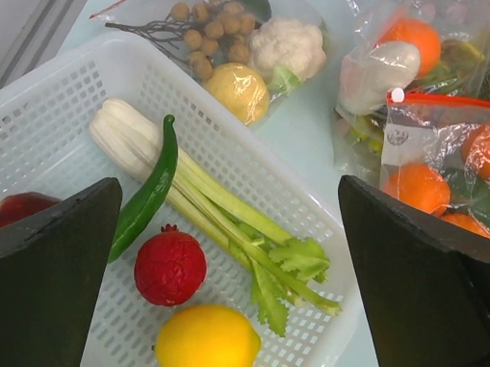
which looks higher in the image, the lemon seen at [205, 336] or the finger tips the finger tips
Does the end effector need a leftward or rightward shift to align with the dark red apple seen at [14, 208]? left
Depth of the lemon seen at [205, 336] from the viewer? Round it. roughly 30 cm
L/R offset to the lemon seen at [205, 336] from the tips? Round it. left by 2 cm
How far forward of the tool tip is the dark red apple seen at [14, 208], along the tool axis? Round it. roughly 7 cm
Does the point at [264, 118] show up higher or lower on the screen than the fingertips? higher
